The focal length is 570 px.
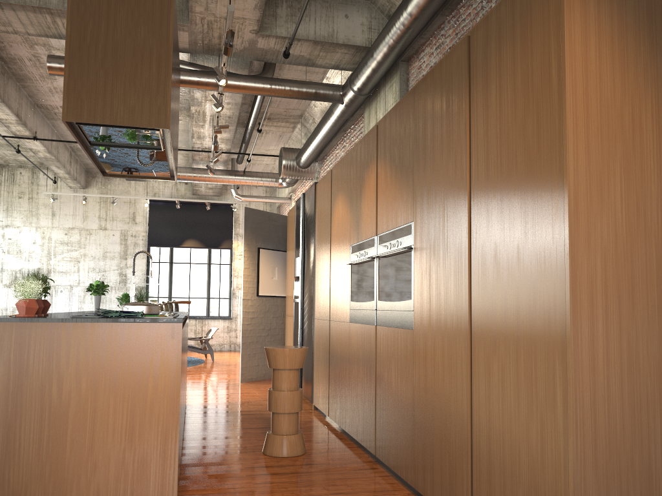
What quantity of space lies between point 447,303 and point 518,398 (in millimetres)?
928

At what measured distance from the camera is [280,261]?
1098cm

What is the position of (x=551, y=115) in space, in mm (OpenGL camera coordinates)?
(1001, 683, -2598)

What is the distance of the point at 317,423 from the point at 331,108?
4.70m

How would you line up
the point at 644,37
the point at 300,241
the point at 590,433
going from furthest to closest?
the point at 300,241, the point at 644,37, the point at 590,433

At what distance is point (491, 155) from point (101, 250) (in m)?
15.4

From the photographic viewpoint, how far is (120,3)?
377 centimetres

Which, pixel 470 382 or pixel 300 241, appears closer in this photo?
pixel 470 382

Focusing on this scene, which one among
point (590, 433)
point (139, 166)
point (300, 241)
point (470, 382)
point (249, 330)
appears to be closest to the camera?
point (590, 433)

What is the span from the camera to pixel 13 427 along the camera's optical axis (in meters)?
3.40

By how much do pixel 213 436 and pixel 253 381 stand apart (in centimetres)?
440

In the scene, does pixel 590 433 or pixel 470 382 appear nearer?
pixel 590 433

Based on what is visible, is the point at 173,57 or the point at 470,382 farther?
the point at 173,57

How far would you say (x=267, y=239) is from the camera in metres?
10.8

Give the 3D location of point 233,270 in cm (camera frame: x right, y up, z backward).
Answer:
(-296, -14, -1742)

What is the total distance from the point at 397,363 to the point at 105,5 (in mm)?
3251

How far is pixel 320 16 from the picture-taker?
717cm

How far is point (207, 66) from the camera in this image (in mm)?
7943

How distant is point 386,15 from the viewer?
731 centimetres

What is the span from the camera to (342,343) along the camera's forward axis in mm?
6104

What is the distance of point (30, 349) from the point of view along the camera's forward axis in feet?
11.3

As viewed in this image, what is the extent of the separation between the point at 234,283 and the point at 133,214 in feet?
11.8

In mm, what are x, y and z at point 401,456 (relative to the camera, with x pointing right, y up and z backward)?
(533, -1431, -4316)
